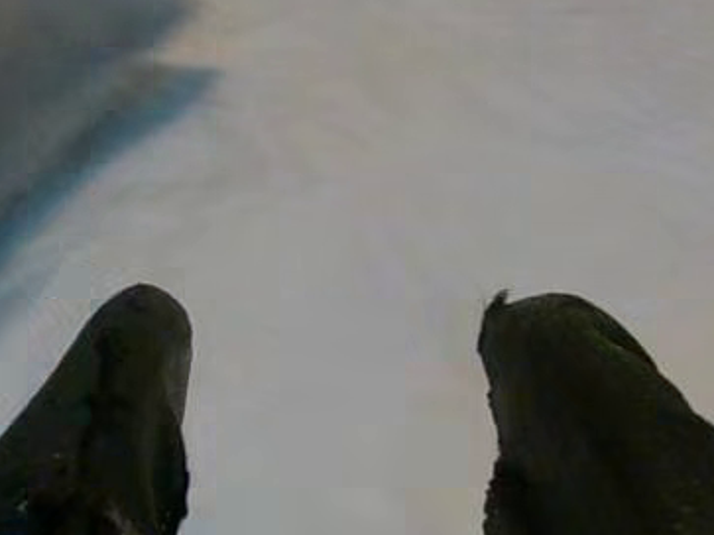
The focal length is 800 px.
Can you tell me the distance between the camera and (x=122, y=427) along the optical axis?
7.1 centimetres

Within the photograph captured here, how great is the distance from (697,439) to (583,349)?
15mm

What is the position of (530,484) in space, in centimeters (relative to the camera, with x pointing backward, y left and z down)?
(-8.6, -1.8, 2.3)

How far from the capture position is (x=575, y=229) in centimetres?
36.6

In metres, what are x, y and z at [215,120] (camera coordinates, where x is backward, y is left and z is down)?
(-0.462, 0.083, -0.086)

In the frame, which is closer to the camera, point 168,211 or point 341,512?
point 341,512

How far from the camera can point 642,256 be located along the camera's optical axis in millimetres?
349

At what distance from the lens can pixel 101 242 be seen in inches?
15.27

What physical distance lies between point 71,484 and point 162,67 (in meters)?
0.49

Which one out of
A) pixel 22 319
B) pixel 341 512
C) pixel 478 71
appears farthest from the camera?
pixel 478 71

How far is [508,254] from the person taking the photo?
0.36 meters

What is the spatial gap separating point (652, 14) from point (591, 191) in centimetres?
17.7

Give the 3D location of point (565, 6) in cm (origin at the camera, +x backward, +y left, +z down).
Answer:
(-51.6, -13.1, -16.5)

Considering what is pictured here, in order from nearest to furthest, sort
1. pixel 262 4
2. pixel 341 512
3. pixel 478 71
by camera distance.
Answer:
pixel 341 512, pixel 478 71, pixel 262 4

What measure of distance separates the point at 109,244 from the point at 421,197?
156 mm

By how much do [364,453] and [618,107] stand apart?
0.24 m

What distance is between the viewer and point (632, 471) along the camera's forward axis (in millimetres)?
69

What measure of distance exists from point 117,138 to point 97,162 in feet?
0.07

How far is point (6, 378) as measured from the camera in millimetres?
330

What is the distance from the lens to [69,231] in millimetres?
398

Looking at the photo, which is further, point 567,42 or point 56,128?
point 567,42

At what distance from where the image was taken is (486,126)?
0.43 meters

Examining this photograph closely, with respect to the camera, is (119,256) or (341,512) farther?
(119,256)
